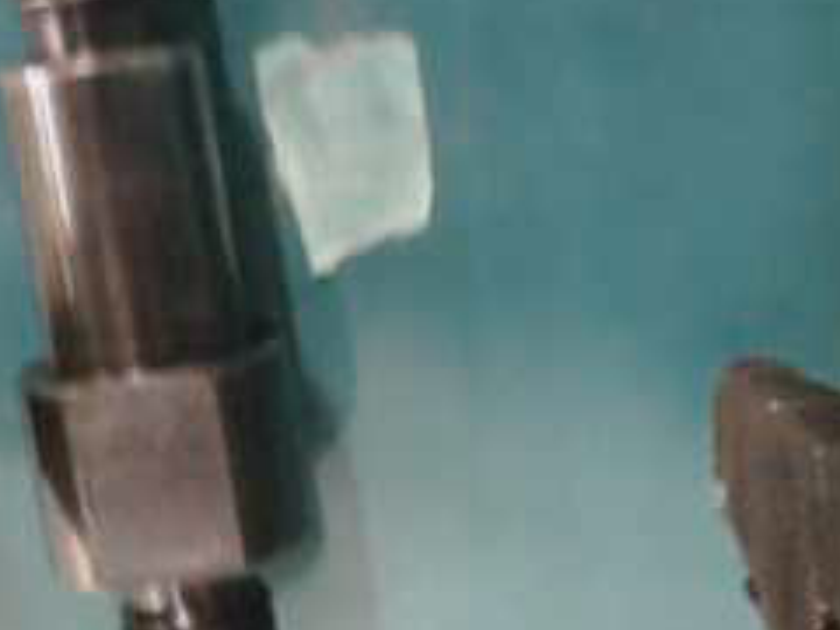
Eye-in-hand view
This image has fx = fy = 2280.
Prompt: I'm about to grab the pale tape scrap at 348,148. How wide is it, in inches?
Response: 0.4 in

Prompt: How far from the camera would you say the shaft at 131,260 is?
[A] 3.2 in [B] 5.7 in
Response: [B] 5.7 in

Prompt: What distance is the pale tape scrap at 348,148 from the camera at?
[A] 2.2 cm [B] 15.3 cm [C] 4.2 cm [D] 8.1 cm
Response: [B] 15.3 cm

